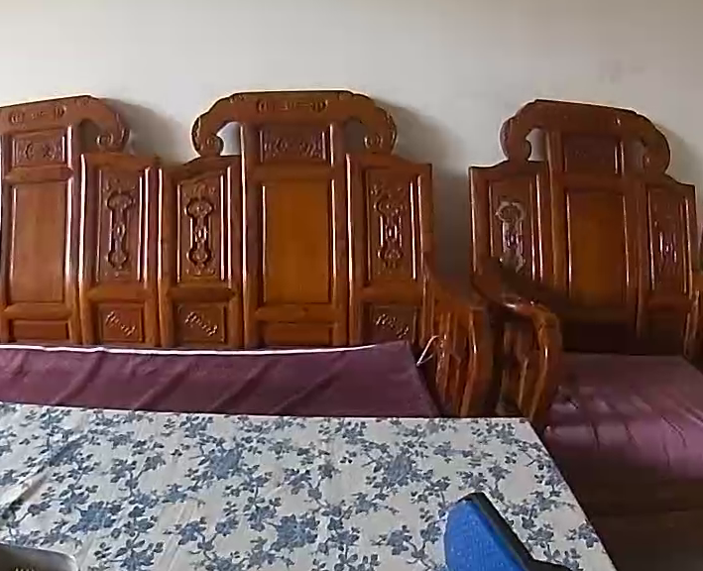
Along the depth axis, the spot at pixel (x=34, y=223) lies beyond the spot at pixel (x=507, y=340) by 0.30 m.
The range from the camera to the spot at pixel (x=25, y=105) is 1.48 m.
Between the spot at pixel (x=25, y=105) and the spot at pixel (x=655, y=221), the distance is 1.78 m.
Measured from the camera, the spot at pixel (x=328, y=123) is 1.53 m away.
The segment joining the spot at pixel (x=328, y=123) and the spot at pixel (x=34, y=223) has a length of 0.85 m.
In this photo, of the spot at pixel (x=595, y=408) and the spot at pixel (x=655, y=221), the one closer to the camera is the spot at pixel (x=595, y=408).
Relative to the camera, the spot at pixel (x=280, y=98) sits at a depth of 1.52 m.
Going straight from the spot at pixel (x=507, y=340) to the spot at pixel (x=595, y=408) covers 0.23 m.
